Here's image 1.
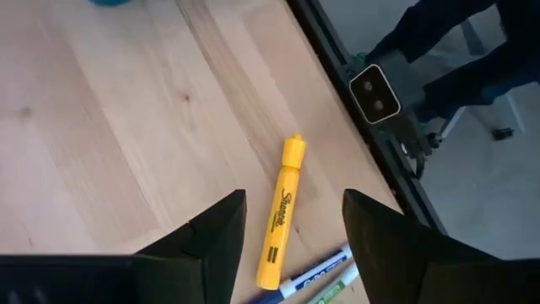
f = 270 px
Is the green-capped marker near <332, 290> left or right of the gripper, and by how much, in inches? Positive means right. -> 1.6
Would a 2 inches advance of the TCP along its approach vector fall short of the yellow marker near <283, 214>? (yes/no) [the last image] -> yes
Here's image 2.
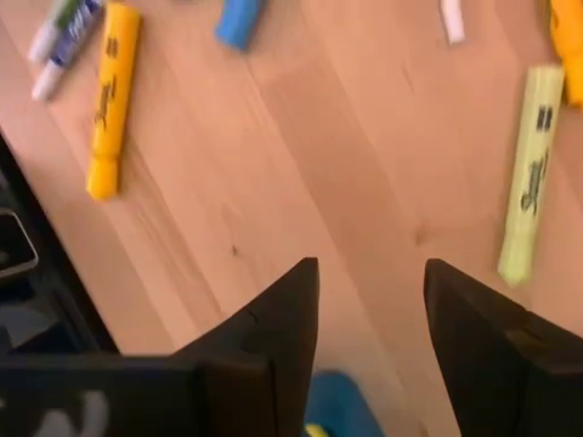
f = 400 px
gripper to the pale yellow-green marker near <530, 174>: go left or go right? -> right
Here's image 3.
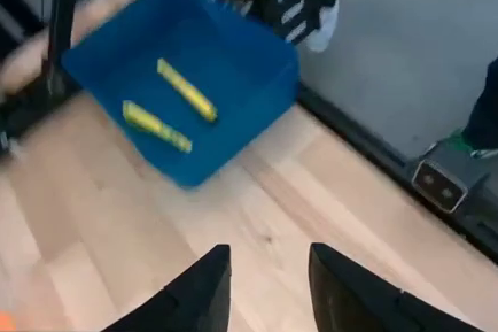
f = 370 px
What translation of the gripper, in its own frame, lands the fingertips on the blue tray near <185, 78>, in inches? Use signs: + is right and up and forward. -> [-3.2, 1.3, 16.0]
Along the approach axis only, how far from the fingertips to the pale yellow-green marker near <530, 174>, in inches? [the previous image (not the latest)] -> 4.5
